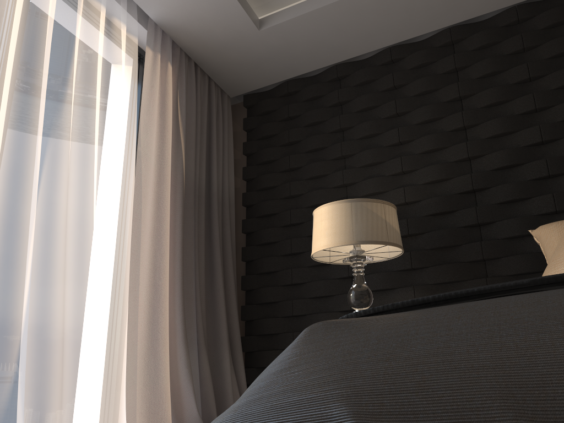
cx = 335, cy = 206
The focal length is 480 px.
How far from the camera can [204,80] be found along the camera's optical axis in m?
3.44

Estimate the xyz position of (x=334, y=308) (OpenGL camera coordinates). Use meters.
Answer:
(0.00, -0.62, -2.95)

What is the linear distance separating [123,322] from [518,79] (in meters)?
2.50

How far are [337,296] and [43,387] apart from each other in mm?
1572

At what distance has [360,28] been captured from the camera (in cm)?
305

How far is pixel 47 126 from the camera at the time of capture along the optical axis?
6.99ft

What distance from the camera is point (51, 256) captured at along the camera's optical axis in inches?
79.3

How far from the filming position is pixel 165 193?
8.95 ft

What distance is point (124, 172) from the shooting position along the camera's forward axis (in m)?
2.54

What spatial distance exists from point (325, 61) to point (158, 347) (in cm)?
212

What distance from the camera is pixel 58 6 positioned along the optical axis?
2.27m

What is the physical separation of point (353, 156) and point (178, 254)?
4.11 ft

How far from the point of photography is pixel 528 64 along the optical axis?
9.12 feet

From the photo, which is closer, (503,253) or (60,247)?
(60,247)

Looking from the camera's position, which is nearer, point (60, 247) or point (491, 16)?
point (60, 247)

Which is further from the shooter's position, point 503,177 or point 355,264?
point 503,177

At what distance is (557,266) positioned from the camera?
1541mm

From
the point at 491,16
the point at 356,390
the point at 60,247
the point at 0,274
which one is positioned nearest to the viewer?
the point at 356,390

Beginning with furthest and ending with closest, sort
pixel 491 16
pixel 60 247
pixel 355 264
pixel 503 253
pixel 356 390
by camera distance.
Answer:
pixel 491 16
pixel 503 253
pixel 355 264
pixel 60 247
pixel 356 390

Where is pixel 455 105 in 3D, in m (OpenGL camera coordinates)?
(0.74, 0.62, -2.95)

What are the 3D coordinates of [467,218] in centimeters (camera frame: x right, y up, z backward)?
(74, -7, -271)

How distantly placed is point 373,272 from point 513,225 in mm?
842

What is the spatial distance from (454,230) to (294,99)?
1.55m
